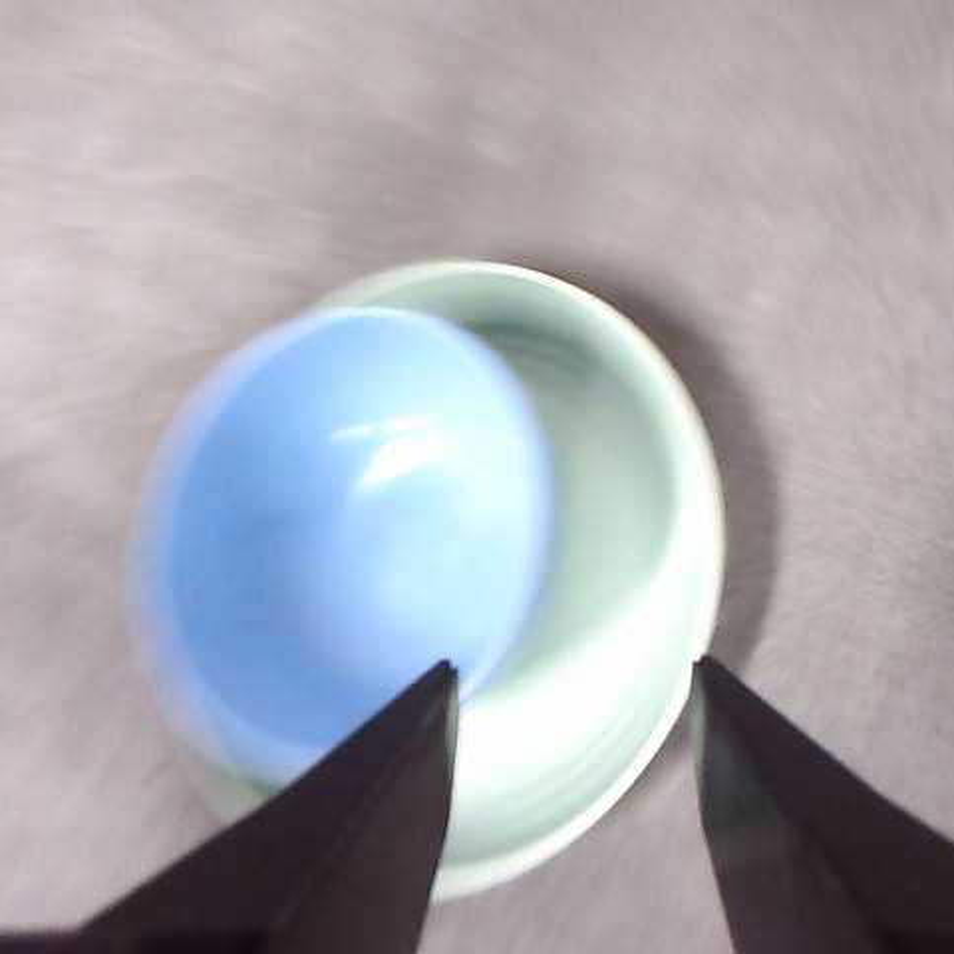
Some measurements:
Prompt: Determine the left-right offset of the blue bowl @ x=344, y=527 from the fingertips. [centimeters] Roughly is fine.
Response: 8 centimeters to the left.

